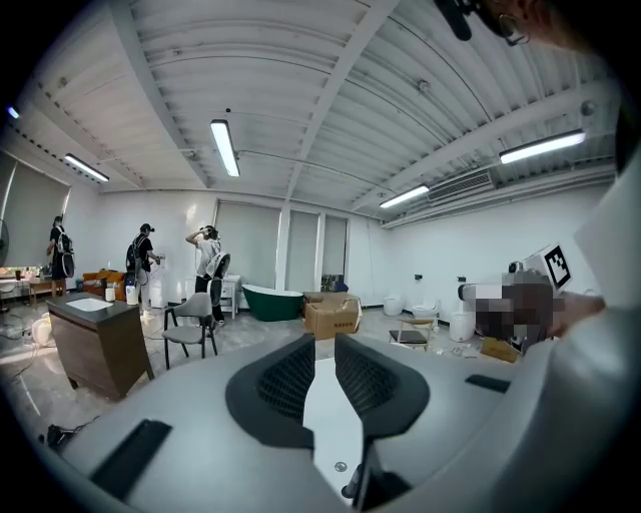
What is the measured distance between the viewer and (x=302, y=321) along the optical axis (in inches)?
116.24

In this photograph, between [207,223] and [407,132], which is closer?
[407,132]

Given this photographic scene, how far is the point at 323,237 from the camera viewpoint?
12.706 ft

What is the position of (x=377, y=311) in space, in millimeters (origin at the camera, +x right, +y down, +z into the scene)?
(1501, 1467, 3953)

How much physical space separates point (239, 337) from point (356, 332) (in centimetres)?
194.3

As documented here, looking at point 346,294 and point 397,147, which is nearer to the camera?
point 397,147

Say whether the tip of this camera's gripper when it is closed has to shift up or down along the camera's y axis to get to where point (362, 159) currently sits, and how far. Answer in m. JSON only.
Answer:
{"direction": "up", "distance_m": 1.663}

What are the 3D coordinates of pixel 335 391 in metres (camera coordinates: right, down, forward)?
(0.078, 0.869, 0.801)

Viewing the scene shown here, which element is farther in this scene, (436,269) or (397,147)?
(436,269)

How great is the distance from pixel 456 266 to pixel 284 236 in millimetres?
3942

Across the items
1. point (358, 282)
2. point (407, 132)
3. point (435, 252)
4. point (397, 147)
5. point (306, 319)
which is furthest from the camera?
point (358, 282)

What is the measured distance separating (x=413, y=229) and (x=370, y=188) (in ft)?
5.805

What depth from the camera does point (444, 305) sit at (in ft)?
9.121

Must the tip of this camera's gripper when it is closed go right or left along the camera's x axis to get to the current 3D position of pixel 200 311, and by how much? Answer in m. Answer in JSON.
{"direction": "left", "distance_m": 1.266}

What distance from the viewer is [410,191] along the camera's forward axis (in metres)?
2.392

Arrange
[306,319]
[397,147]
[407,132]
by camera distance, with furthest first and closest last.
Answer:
[306,319] > [397,147] > [407,132]

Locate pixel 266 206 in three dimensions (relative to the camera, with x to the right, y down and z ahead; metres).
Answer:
(-1.381, -1.272, 3.499)

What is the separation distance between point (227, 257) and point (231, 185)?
1.845 m

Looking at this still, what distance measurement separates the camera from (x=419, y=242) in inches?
141.27

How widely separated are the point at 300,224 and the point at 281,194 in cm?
87.7

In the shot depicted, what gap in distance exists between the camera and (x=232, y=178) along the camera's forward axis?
279.0 cm

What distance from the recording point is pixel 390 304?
142.00 inches

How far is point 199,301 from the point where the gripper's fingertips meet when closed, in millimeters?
1862

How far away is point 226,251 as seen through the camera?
10.312 ft

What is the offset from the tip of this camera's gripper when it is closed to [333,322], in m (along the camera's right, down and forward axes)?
(0.152, 0.967, 2.202)

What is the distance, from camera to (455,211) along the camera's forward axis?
2.593 m

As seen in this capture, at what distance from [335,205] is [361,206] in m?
0.733
